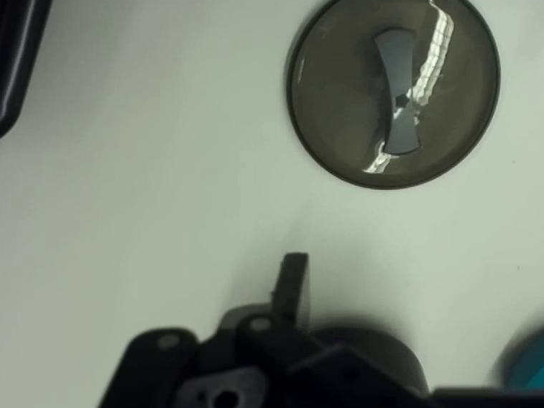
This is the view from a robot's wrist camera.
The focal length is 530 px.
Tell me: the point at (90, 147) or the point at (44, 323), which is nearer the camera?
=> The point at (90, 147)
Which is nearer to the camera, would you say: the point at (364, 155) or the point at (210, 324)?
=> The point at (364, 155)
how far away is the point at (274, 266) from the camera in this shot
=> About 12.8 inches
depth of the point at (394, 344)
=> About 12.6 inches
